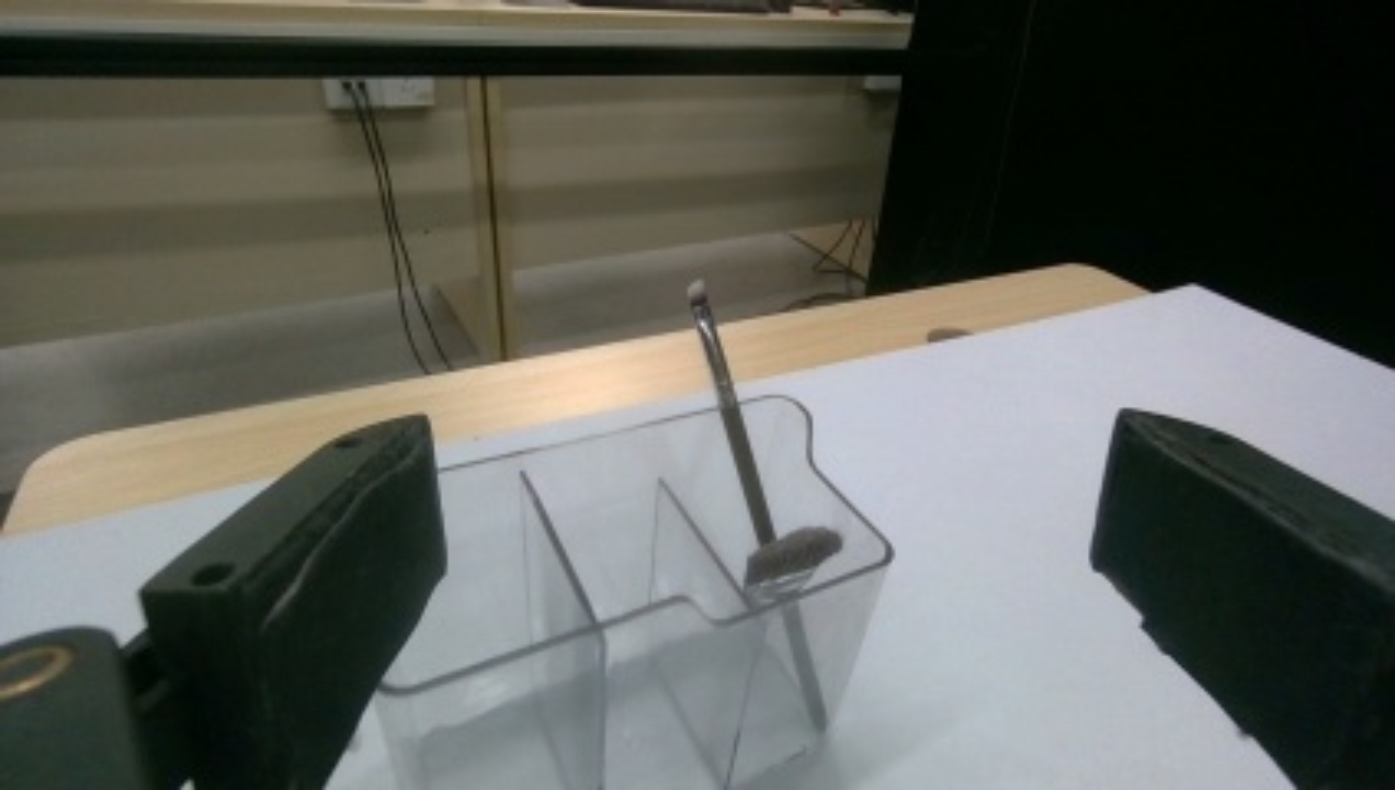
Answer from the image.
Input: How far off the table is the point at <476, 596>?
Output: Its height is 6.5cm.
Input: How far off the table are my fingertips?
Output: I'd estimate 15.4cm.
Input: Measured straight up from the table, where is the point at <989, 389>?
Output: Its height is 0.0cm.
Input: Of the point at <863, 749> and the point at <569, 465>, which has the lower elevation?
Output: The point at <863, 749> is lower.
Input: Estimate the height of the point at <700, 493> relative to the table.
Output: It's 7.6cm up.
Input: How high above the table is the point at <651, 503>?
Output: Its height is 7.6cm.
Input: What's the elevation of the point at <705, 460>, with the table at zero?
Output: It's 8.7cm up.
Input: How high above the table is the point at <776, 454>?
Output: It's 8.5cm up.
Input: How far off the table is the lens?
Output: It's 22.2cm up.
